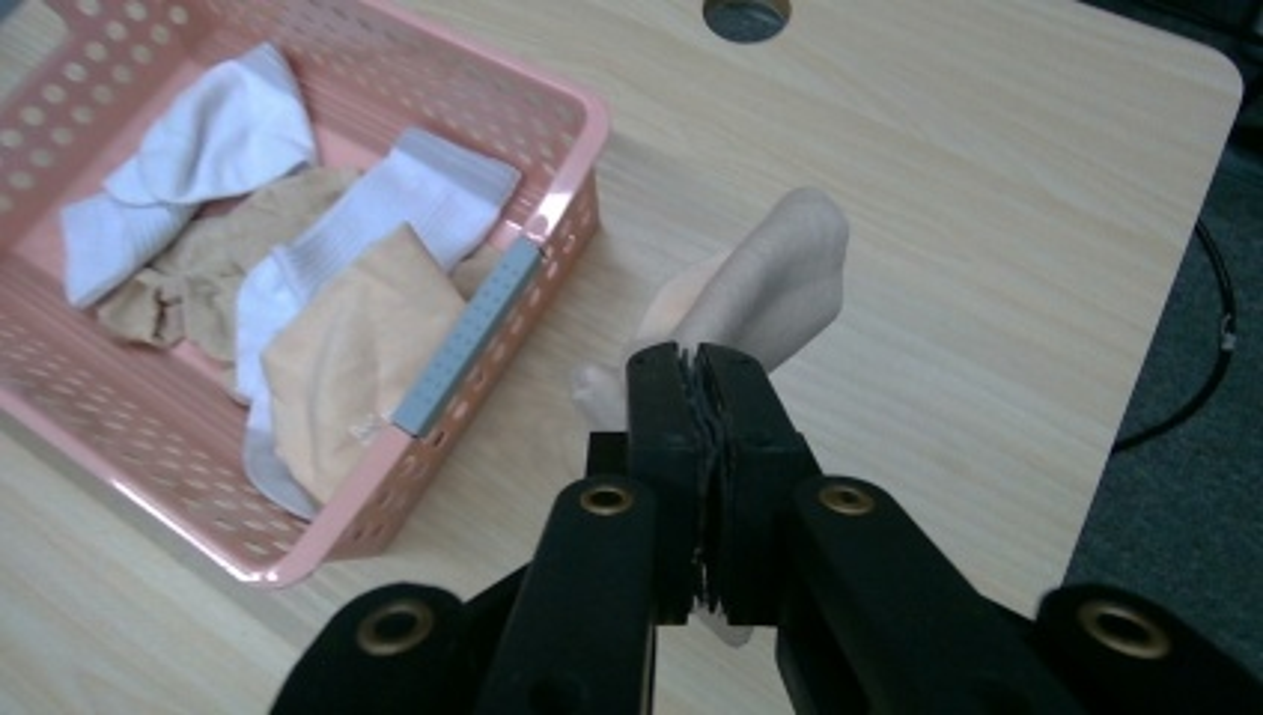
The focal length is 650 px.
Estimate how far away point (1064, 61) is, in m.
0.340
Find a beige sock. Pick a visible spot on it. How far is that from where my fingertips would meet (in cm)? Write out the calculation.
Where the fingertips would meet: pixel (681, 394), depth ≈ 11.2 cm
Beige sock: pixel (350, 356), depth ≈ 26.2 cm
Forward = object depth − fingertip depth = 26.2 − 11.2 = 15.0 cm
Right of the fingertips ≈ -12.2 cm
Down from the fingertips ≈ -0.7 cm
Distance = √(forward² + right² + down²) = √(15.0² + (-12.2)² + (-0.7)²) = 19.3 cm
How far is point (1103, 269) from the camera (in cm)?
30.5
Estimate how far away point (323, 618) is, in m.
0.277
